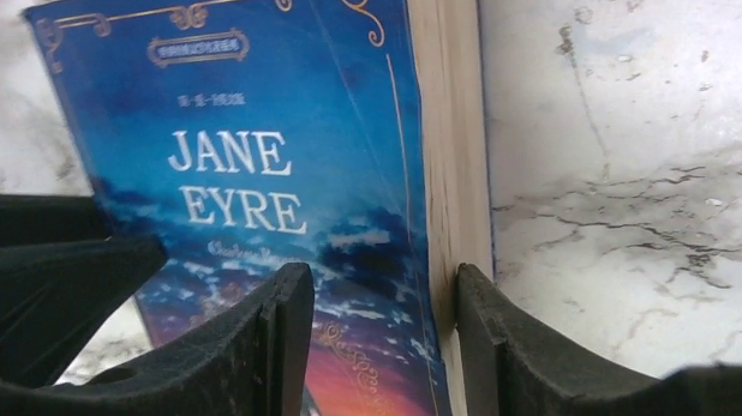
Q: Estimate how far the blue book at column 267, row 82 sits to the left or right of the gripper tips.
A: 2.9 cm to the left, more or less.
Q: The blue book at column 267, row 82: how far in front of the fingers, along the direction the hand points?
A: Roughly 3.0 cm ahead of the tips.
